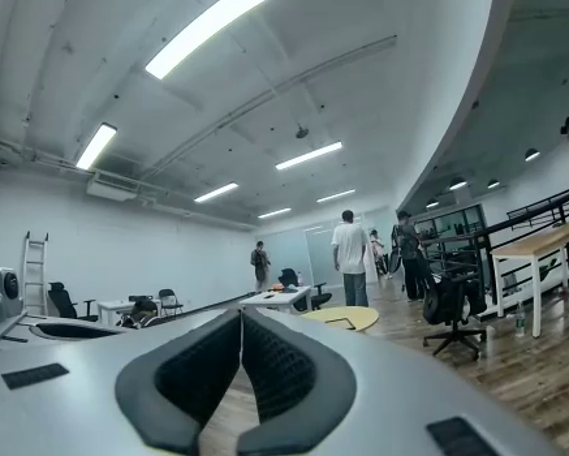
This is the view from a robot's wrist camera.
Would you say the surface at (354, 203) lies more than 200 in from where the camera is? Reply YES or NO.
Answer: YES.
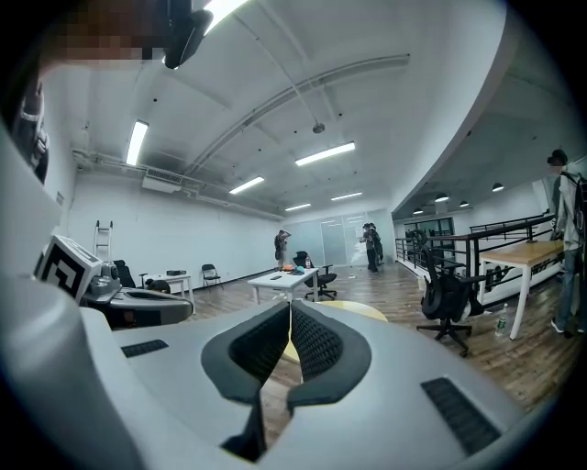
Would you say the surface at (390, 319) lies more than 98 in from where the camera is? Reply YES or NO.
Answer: NO.
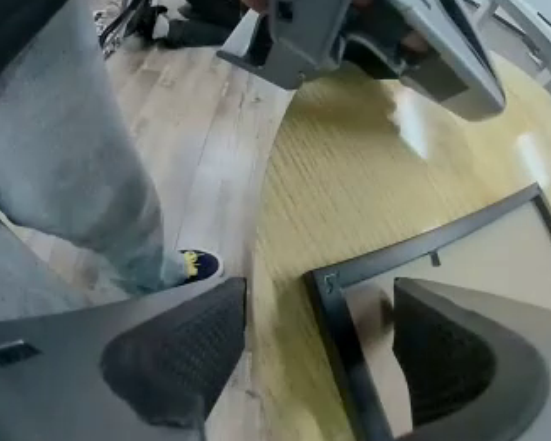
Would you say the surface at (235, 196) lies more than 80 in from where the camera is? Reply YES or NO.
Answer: NO.
